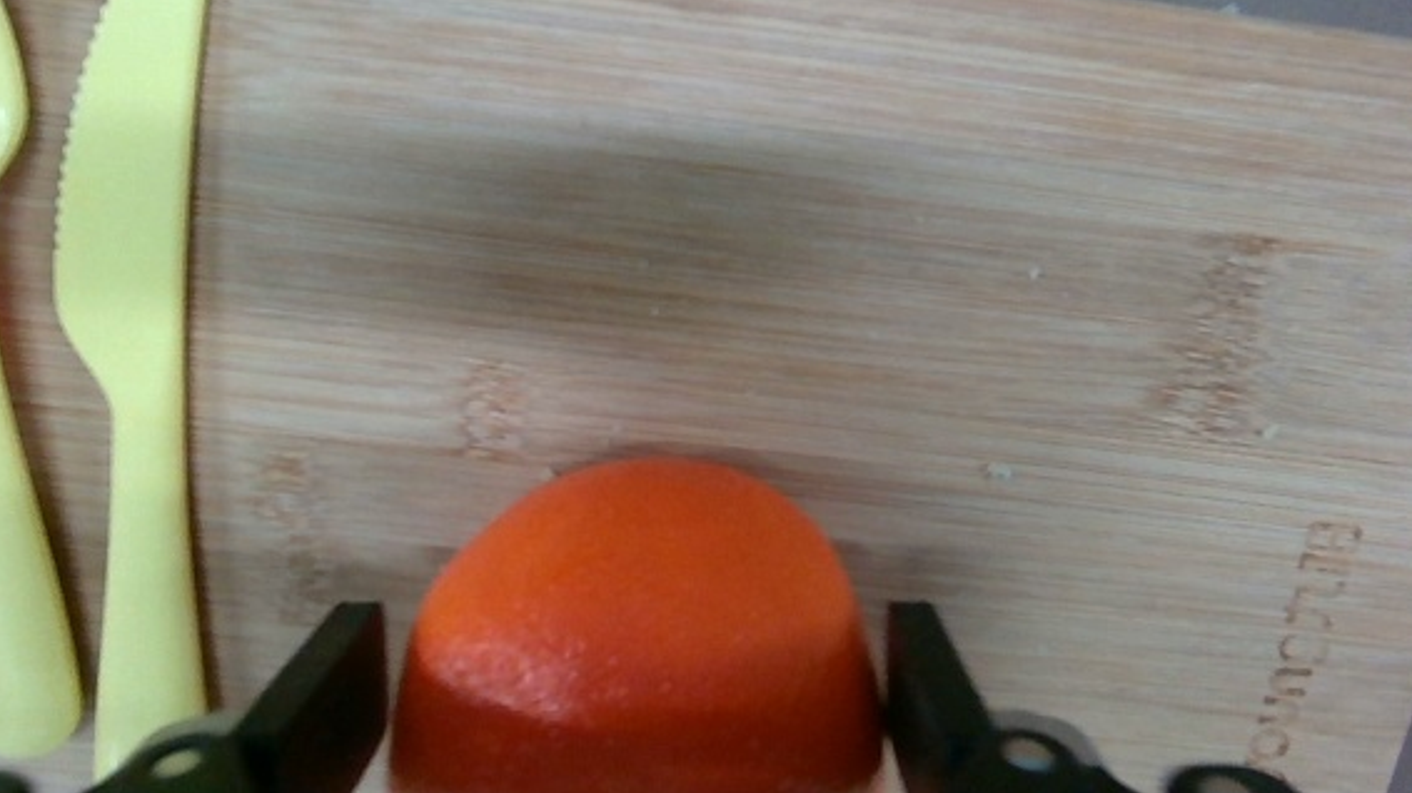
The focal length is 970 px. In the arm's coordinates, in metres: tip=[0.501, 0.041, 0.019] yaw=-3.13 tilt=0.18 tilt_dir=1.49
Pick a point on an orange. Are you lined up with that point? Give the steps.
Orange: pixel (624, 669)
Where the gripper would land: (640, 591)
Error right in the image ~ 0.002 m
Error up in the image ~ 0.022 m (measured in the arm's xy plane; from this camera angle, the point appears below the landing spot)
Image right, in the arm's axes = (cos(yaw), sin(yaw)) = (cos(-3.13), sin(-3.13)) = (-1.000, -0.012)
Image up, in the arm's axes = (-sin(yaw), cos(yaw)) = (0.012, -1.000)
Move = error right * image right + error up * image up = 0.002 * (-1.000, -0.012) + 0.022 * (0.012, -1.000) = (-0.002, -0.022) m
New position = tip + move = (0.501, 0.041) + (-0.002, -0.022) = (0.499, 0.019) m
Length of the move = sqrt((-0.002)**2 + (-0.022)**2) = 0.022 m
Lined up (within 0.02 m)? 0.022 >= 0.02, so no
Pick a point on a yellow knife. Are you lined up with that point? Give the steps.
Yellow knife: pixel (143, 332)
Where the gripper would land: (640, 591)
Error right in the image ~ -0.081 m
Error up in the image ~ 0.052 m
Image right, in the arm's axes = (cos(yaw), sin(yaw)) = (cos(-3.13), sin(-3.13)) = (-1.000, -0.012)
Image up, in the arm's axes = (-sin(yaw), cos(yaw)) = (0.012, -1.000)
Move = error right * image right + error up * image up = -0.081 * (-1.000, -0.012) + 0.052 * (0.012, -1.000) = (0.082, -0.051) m
New position = tip + move = (0.501, 0.041) + (0.082, -0.051) = (0.583, -0.010) m
Length of the move = sqrt(0.082**2 + (-0.051)**2) = 0.097 m
Lined up (within 0.02 m)? 0.097 >= 0.02, so no
